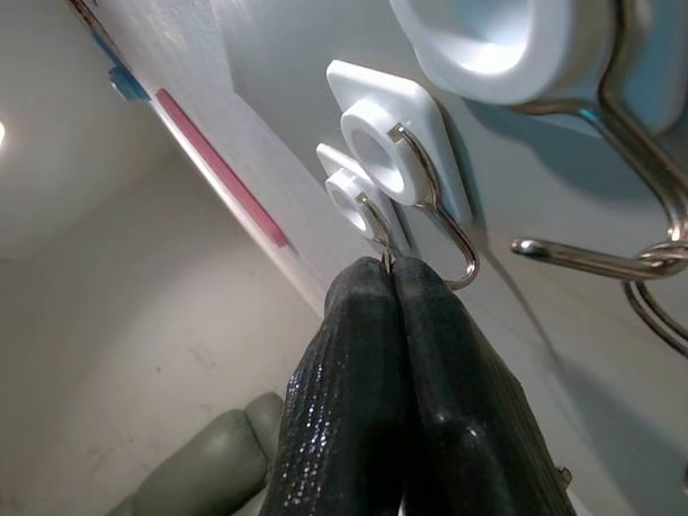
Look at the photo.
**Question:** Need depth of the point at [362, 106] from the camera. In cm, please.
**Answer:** 10.9

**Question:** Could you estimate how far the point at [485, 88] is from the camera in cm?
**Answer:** 6.2

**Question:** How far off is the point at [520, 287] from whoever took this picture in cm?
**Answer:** 11.8

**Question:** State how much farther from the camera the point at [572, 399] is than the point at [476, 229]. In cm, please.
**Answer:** 2.4

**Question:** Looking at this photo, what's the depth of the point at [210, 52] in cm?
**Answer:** 24.7

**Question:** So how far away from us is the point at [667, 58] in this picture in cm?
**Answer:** 4.9

